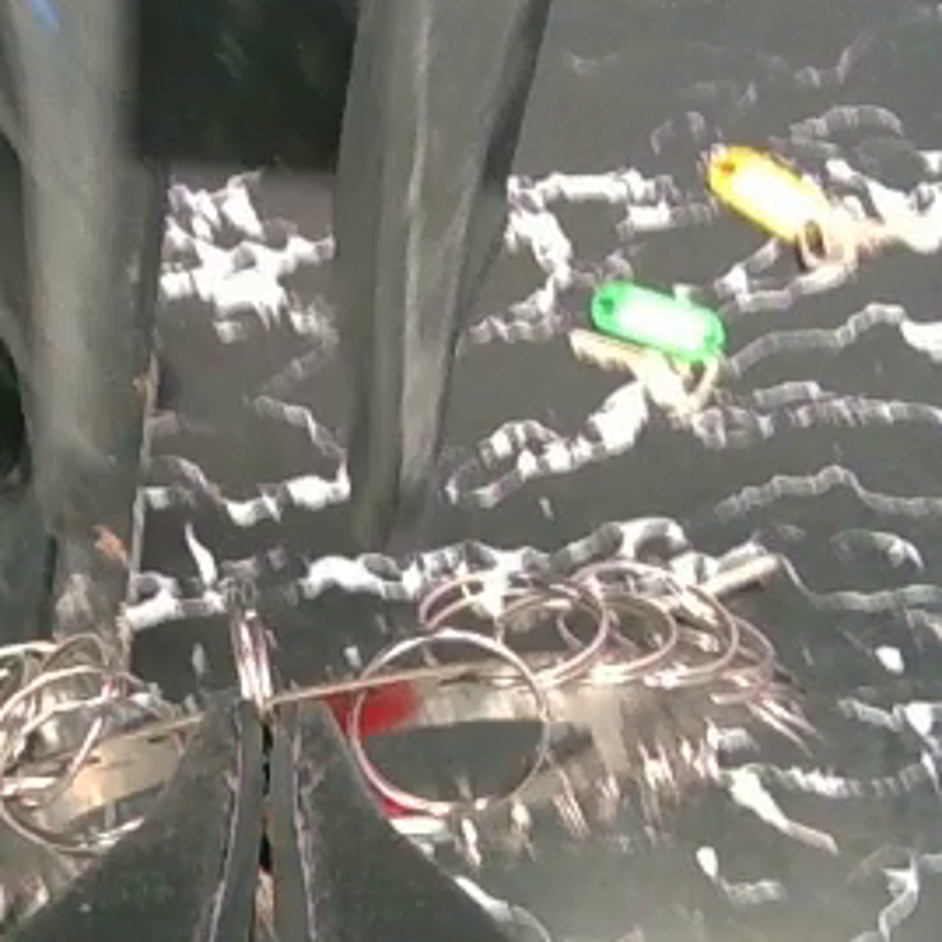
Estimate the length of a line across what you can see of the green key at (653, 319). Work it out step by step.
Physical span ≈ 5.1 cm
Endpoints: (592, 297), (724, 346)
Span in the image = √((724 − 592)² + (346 − 297)²) = 141 px
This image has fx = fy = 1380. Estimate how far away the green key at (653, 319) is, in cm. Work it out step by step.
Distance from the camera = focal length × physical span / span in the image = 1380 × 5.1 / 141 = 49.9 cm
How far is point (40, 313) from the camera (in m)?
0.130
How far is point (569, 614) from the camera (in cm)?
46.6
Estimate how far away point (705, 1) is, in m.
0.555
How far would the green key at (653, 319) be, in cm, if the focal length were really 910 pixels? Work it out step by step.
Distance from the camera = focal length × physical span / span in the image = 910 × 5.1 / 141 = 32.9 cm
